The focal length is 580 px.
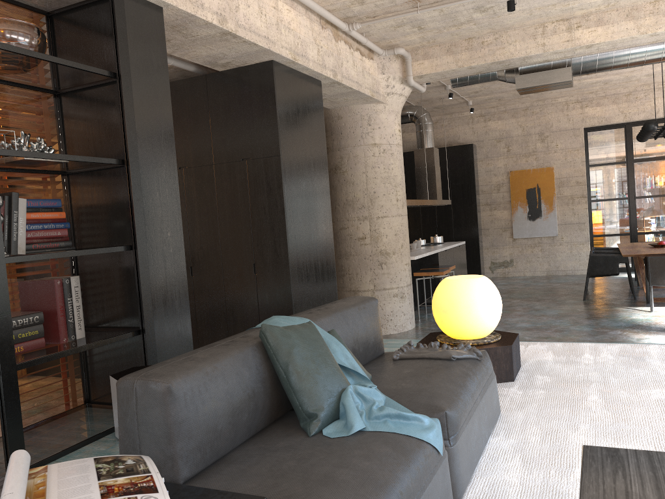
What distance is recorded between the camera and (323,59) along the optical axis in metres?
5.79

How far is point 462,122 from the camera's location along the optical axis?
1320cm

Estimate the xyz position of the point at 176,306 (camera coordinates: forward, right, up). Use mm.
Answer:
(3731, -1010, -368)

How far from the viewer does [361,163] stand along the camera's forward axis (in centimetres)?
753

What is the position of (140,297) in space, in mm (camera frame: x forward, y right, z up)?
(3483, -1158, -289)

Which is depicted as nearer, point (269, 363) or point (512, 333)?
point (269, 363)

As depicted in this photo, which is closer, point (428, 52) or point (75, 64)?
point (75, 64)

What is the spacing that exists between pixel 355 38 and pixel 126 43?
3.45 m

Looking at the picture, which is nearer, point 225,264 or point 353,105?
point 225,264

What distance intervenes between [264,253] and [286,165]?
0.82 metres

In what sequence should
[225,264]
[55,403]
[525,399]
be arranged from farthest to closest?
[225,264]
[55,403]
[525,399]

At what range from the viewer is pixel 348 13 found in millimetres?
5920

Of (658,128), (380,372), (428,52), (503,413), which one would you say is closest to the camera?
(380,372)

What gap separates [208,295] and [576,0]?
4870 millimetres

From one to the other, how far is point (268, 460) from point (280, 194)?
11.9ft

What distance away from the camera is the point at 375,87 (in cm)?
715

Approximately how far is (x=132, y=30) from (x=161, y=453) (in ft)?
9.02

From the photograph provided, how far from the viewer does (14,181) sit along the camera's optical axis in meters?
3.42

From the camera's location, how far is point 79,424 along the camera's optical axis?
133 inches

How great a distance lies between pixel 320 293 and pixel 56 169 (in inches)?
112

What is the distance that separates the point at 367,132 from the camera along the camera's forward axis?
24.6 feet

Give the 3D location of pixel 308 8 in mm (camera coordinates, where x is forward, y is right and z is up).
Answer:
(5536, -231, 2313)

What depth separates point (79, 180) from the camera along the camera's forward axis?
3.71m
